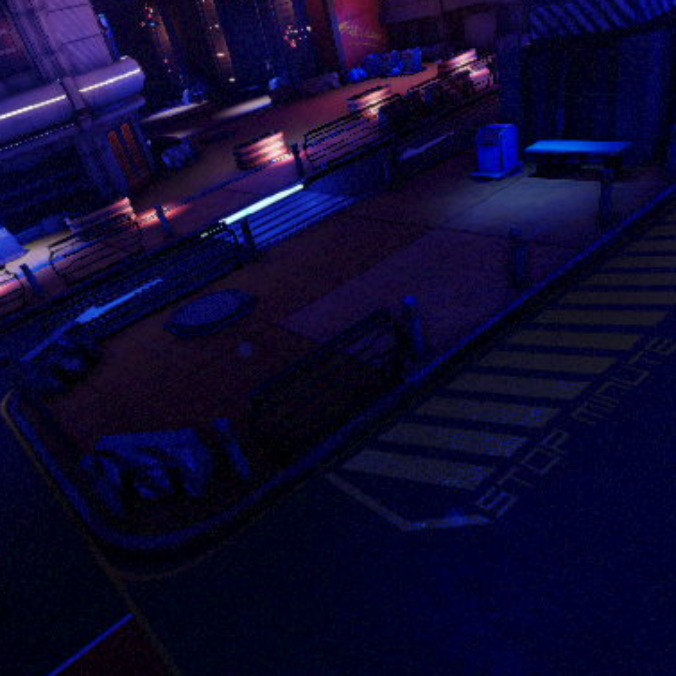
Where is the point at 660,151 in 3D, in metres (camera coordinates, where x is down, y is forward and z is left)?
(-4.45, 15.01, -7.94)

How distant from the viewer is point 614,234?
38.9 feet

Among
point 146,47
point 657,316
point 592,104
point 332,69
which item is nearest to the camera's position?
point 657,316

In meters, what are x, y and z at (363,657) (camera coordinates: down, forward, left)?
(3.25, 5.42, -0.25)

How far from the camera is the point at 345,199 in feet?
61.7

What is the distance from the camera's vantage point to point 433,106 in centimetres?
2559

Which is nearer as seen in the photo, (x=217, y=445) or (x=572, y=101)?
(x=217, y=445)

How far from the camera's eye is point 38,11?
22.1 m

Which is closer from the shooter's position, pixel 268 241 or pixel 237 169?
pixel 268 241

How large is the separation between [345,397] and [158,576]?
152 inches

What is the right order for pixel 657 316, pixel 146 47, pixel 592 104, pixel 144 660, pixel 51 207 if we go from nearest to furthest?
pixel 144 660, pixel 657 316, pixel 592 104, pixel 51 207, pixel 146 47

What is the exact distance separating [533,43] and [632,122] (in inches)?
137

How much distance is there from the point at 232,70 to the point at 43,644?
45.3 m

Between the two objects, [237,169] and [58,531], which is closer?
[58,531]

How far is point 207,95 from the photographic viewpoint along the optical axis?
2020 inches

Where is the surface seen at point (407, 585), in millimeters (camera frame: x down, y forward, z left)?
(2761, 6046, -774)

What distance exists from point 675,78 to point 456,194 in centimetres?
550

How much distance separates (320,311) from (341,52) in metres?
30.3

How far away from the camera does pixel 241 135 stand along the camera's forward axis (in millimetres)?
32320

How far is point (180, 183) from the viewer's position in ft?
84.8

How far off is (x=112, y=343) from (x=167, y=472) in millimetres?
6274

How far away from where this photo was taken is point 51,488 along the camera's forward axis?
9.19m

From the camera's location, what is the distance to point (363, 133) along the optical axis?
25.3 meters
